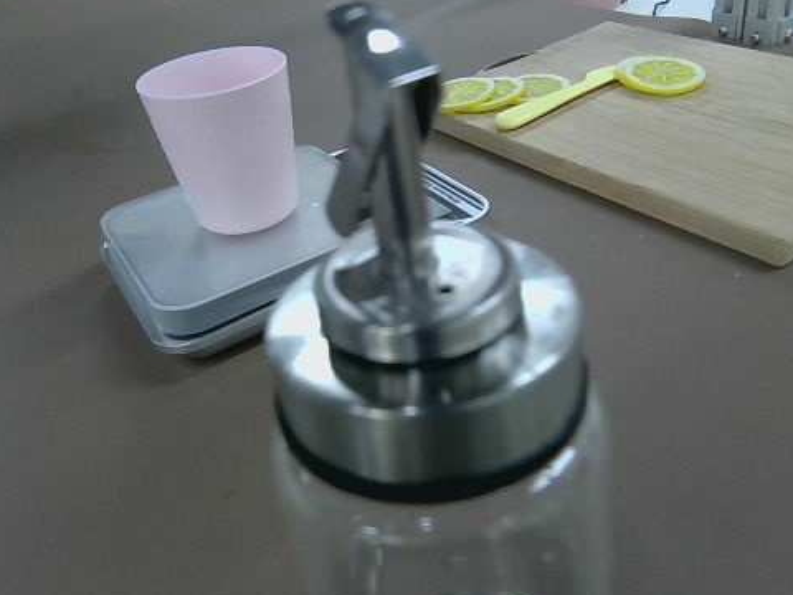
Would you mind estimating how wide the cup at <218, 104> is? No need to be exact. 7 cm.
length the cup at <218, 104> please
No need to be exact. 10 cm.
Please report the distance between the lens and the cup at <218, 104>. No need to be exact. 36 cm.
